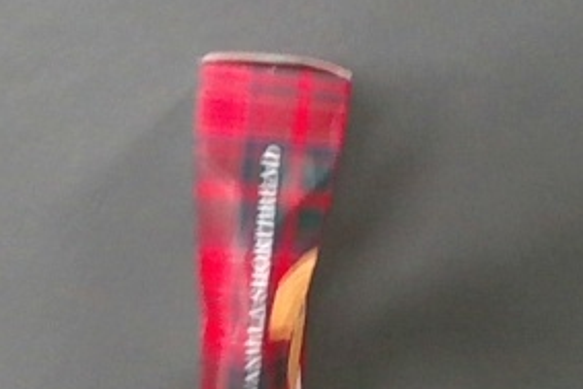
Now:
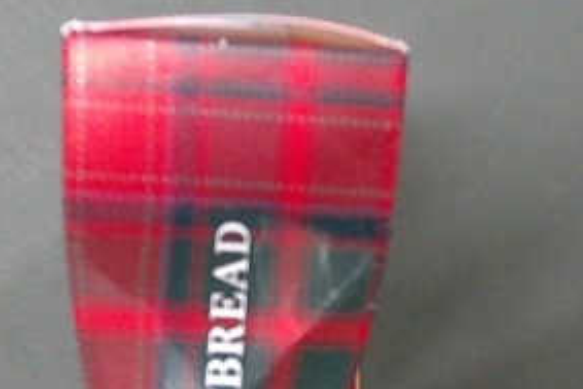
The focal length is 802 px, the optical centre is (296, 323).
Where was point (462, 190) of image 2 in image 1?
[392, 91]
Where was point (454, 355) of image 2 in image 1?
[386, 219]
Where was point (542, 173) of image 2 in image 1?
[454, 79]
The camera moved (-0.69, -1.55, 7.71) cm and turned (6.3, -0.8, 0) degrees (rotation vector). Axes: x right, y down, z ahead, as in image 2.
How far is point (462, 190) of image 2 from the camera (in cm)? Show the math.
In image 1: (392, 91)
Lens distortion: small
Without the rotation = (392, 91) rotated by (-6.3, 0.8, 0) degrees = (401, 184)
Disparity in x = 401 − 462 = -61 px
Pixels from centre = 401 − 296 = 105 px
Depth = (focal length × move right − pixels from centre × move ahead) ÷ disparity = (802 × (-0.69) − 105 × 7.71) ÷ (-61) = (-553.38 − 809.55) ÷ (-61) = -1362.93 ÷ (-61) = 22.3 cm
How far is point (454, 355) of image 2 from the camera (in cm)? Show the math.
In image 1: (386, 219)
Lens distortion: small
Without the rotation = (386, 219) rotated by (-6.3, 0.8, 0) degrees = (397, 308)
Disparity in x = 397 − 454 = -57 px
Pixels from centre = 397 − 296 = 101 px
Depth = (focal length × move right − pixels from centre × move ahead) ÷ disparity = (802 × (-0.69) − 101 × 7.71) ÷ (-57) = (-553.38 − 778.71) ÷ (-57) = -1332.09 ÷ (-57) = 23.4 cm
